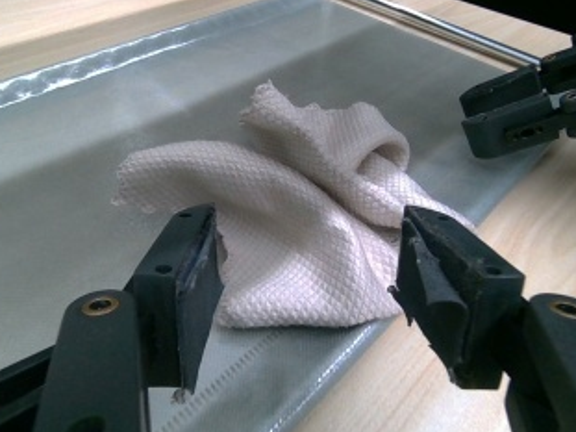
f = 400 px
**Question:** nearer the camera? point (297,78) or point (23,254)
**Answer:** Point (23,254).

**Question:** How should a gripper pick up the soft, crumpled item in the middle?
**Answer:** Pinch a raised fold gently and lift slowly so it doesn't snag or slip.

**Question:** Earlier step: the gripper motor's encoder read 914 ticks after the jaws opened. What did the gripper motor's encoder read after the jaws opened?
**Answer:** 914 ticks

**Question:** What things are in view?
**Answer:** Pale pink cloth, shiny grey sheet, light wooden surface, black gripper parts.

**Question:** How far off is the crumpled pale pink cloth located at (300,217) from whoever took this picture?
**Answer:** About 17.0 cm.

**Question:** Depth ordering question: point (28,397) in front of point (339,108) relative to the camera? True or false?
**Answer:** True.

**Question:** I want to know how far the grey shiny sheet located at (4,208) is from the camera.
**Answer:** About 18.0 cm.

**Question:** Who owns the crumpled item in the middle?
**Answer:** Can't tell from the photo.

